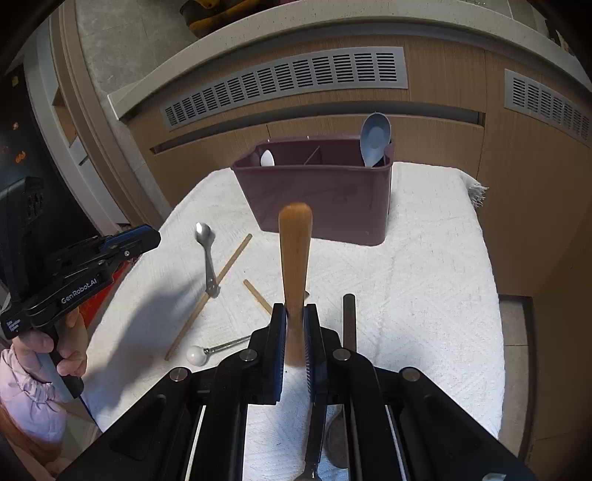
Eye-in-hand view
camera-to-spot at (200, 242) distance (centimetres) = 34.4
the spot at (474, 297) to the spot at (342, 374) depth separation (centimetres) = 11.4
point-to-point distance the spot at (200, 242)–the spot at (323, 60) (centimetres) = 38.1
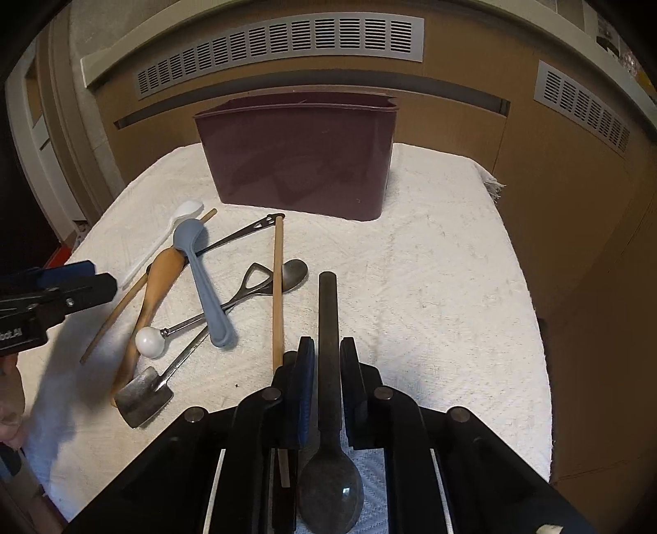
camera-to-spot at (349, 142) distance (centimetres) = 17.0
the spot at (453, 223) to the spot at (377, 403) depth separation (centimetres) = 15.2
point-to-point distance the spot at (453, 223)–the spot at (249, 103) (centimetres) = 25.5
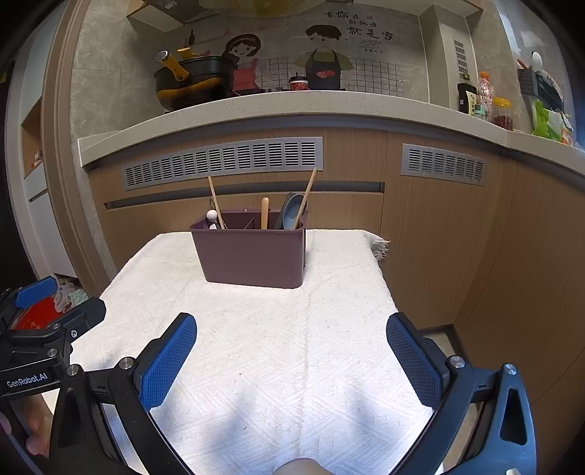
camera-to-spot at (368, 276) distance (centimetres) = 38.3
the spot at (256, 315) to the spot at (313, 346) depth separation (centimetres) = 5.3
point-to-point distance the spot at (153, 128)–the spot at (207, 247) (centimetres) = 38.6
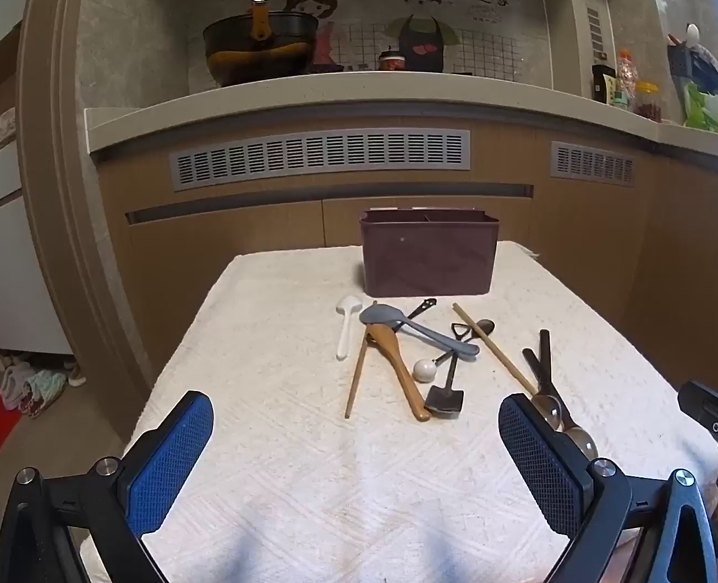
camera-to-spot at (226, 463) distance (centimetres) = 22.7
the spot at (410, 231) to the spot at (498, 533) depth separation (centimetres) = 25.8
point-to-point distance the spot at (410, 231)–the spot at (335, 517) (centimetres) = 33.4
